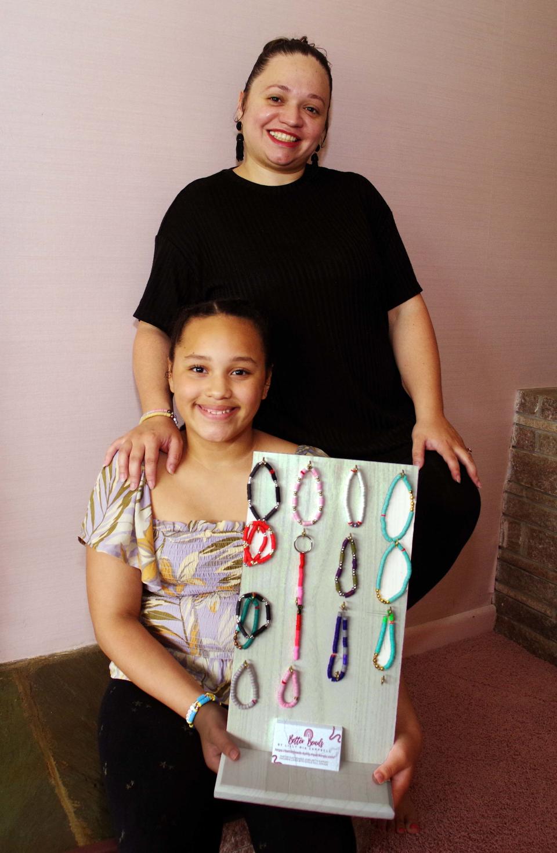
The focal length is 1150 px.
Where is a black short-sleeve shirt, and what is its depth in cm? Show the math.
Location: (300, 294)
Edge pixels: (210, 177), (405, 445)
Span in the image = sqrt((405 - 210)^2 + (445 - 177)^2) = 331 px
Physical span ≈ 53.9 cm
Distance = focal length * physical span / span in the image = 1150 * 53.9 / 331 = 187.3 cm
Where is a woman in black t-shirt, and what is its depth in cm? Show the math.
Location: (315, 319)
Edge pixels: (250, 74), (411, 820)
Span in the image = sqrt((411 - 250)^2 + (820 - 74)^2) = 763 px
Physical span ≈ 123.2 cm
Distance = focal length * physical span / span in the image = 1150 * 123.2 / 763 = 185.7 cm
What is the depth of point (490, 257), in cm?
250.3
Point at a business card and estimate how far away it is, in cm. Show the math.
Location: (307, 745)
Edge pixels: (273, 740), (339, 750)
Span in the image = sqrt((339 - 273)^2 + (750 - 740)^2) = 67 px
Physical span ≈ 8.6 cm
Distance = focal length * physical span / span in the image = 1150 * 8.6 / 67 = 147.6 cm
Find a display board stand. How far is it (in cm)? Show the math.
Location: (317, 633)
Edge pixels: (307, 808), (340, 460)
Span in the image = sqrt((340 - 307)^2 + (808 - 460)^2) = 350 px
Physical span ≈ 45.5 cm
Distance = focal length * physical span / span in the image = 1150 * 45.5 / 350 = 149.5 cm
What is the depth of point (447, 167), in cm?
238.1
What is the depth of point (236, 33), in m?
2.02
